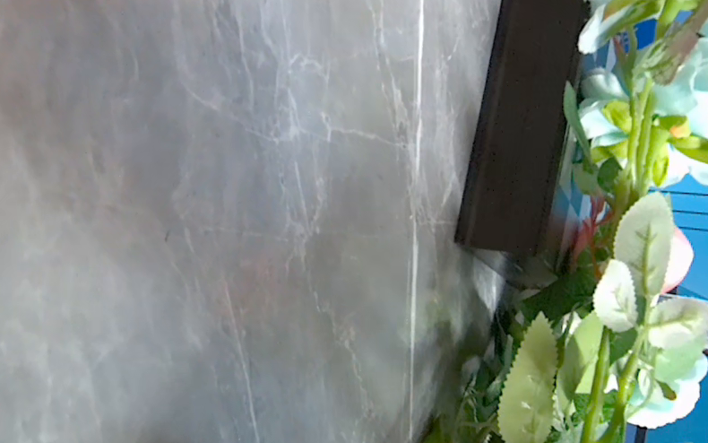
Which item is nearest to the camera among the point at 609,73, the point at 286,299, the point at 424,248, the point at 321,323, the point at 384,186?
the point at 286,299

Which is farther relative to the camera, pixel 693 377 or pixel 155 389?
pixel 693 377

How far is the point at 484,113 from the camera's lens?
12.87 inches

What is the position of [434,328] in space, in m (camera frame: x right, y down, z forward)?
(0.034, 0.048, 0.309)

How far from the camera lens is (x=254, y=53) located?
15.1 centimetres

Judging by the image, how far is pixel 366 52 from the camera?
0.207m

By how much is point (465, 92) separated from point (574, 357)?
0.391 feet

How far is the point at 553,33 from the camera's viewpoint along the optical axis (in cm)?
32.7

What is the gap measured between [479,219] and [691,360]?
103 mm

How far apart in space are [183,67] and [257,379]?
0.285ft

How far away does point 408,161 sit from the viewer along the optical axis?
252 mm

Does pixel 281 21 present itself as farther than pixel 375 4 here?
No

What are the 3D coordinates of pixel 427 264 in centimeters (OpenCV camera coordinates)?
(2.9, 1.8, 28.7)

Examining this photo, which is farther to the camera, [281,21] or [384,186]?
[384,186]

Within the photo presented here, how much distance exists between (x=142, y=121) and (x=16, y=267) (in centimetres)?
3.9

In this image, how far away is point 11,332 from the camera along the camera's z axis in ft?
0.315

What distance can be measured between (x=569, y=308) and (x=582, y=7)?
0.437 feet

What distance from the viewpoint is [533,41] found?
0.329m

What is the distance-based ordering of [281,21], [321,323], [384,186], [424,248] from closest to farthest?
[281,21]
[321,323]
[384,186]
[424,248]

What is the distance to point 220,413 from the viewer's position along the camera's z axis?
0.157 metres

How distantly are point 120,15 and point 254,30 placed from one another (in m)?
0.045

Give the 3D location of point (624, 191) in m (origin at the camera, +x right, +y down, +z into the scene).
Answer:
(0.114, -0.012, 0.311)

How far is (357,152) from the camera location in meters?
0.211
